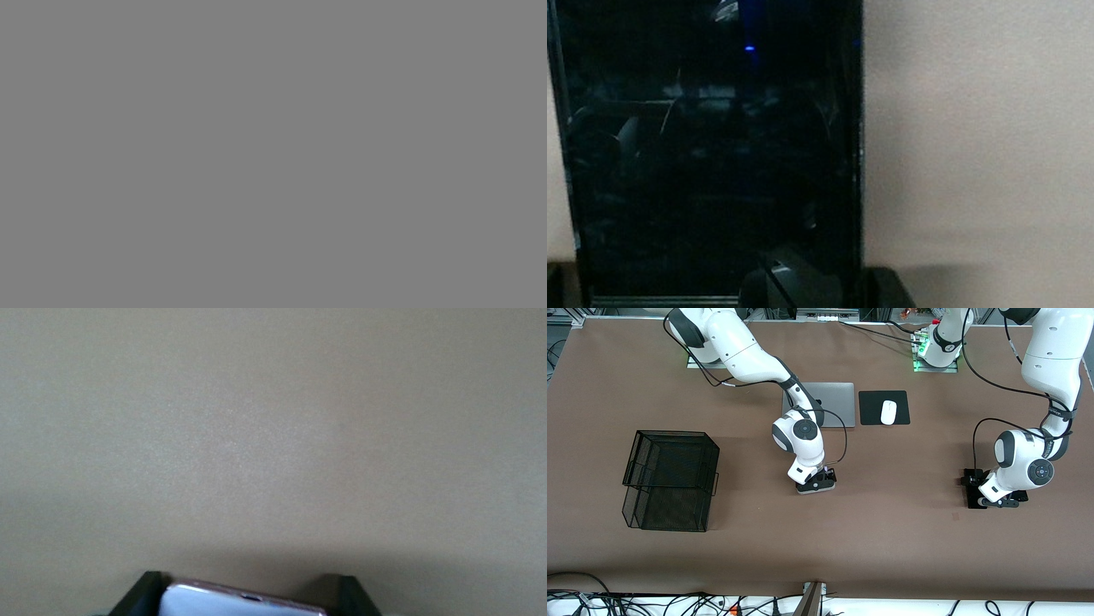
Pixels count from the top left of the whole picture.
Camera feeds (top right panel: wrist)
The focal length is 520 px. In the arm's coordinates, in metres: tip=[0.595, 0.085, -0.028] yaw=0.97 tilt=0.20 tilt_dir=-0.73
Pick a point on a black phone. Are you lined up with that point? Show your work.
Black phone: pixel (711, 158)
Where the gripper would land: (715, 279)
Gap right in the image: about 0.004 m
Gap up in the image: about 0.056 m
Image right, in the arm's axes = (cos(yaw), sin(yaw)) = (cos(0.97), sin(0.97)) = (0.565, 0.825)
Image up, in the arm's axes = (-sin(yaw), cos(yaw)) = (-0.825, 0.565)
Move = gap right * image right + gap up * image up = 0.004 * (0.565, 0.825) + 0.056 * (-0.825, 0.565) = (-0.044, 0.035) m
Goal = tip + move = (0.595, 0.085) + (-0.044, 0.035) = (0.551, 0.120) m
Length of the move = sqrt((-0.044)^2 + 0.035^2) = 0.056 m
Lined up (within 0.02 m)? 0.056 >= 0.02, so no
